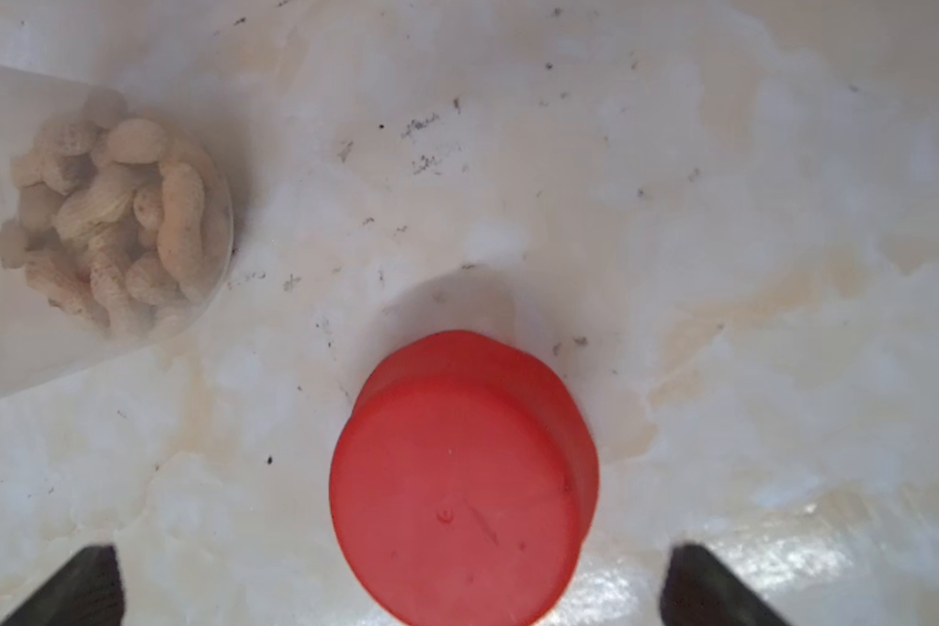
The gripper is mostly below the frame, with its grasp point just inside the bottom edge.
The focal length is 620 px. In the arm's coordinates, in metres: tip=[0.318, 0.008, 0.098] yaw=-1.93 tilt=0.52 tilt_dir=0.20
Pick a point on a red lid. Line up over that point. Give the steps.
Red lid: pixel (462, 464)
Going straight down, the gripper lands at: (460, 462)
Offset right in the image ~ 0.001 m
Offset up in the image ~ -0.001 m
Image right, in the arm's axes = (cos(yaw), sin(yaw)) = (cos(-1.93), sin(-1.93)) = (-0.352, -0.936)
Image up, in the arm's axes = (-sin(yaw), cos(yaw)) = (0.936, -0.352)
Move = offset right * image right + offset up * image up = 0.001 * (-0.352, -0.936) + (-0.001) * (0.936, -0.352) = (-0.001, -0.001) m
New position = tip + move = (0.318, 0.008) + (-0.001, -0.001) = (0.317, 0.007) m
Length of the move = sqrt((-0.001)**2 + (-0.001)**2) = 0.001 m
Already lined up (within 0.02 m)? 0.001 < 0.02, so yes
